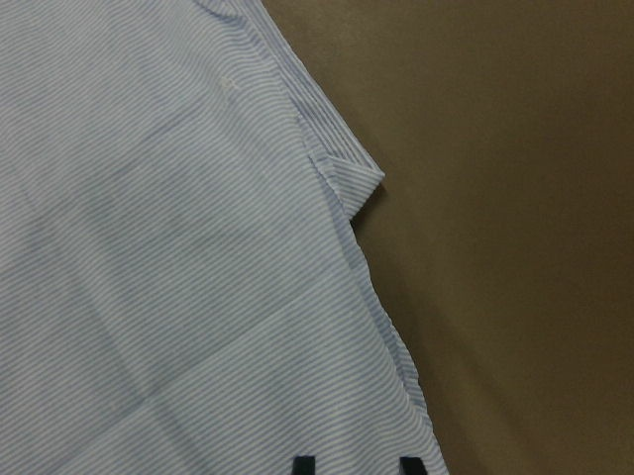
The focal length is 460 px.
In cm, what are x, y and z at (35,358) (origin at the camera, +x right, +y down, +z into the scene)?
(-13.6, 5.9, 22.0)

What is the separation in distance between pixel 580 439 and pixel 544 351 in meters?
0.04

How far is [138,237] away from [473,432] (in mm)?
184

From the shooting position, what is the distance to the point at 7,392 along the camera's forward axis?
21.7 cm

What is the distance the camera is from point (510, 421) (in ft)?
0.68

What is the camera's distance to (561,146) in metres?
0.22

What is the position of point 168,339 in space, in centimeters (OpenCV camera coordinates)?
(-7.1, 4.9, 21.8)

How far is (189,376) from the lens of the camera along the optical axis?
215 millimetres

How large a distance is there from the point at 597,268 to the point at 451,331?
74 millimetres

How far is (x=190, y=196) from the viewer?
23.0cm

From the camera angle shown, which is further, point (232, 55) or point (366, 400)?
point (232, 55)

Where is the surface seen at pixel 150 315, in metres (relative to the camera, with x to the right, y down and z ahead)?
(-0.081, 0.038, 0.220)

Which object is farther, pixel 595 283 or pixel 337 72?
pixel 337 72

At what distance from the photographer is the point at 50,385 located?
0.710 ft

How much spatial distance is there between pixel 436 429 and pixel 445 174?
0.395 ft

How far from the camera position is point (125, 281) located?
0.734 feet

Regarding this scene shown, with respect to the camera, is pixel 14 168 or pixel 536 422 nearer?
pixel 536 422

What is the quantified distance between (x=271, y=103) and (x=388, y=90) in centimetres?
6.0

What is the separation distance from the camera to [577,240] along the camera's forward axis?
0.707 ft

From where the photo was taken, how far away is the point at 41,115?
236 millimetres

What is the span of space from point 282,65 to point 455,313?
0.15m
